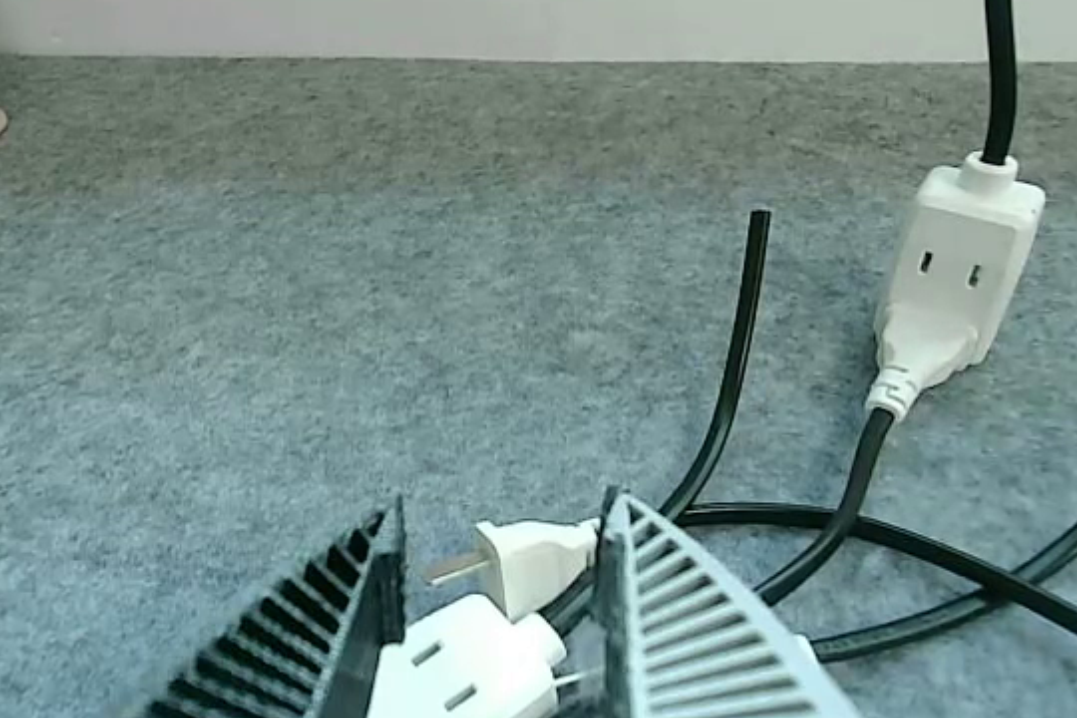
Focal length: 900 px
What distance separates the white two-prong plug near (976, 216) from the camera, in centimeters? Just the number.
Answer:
21.9
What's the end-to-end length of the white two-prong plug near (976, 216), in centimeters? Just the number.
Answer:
6.4
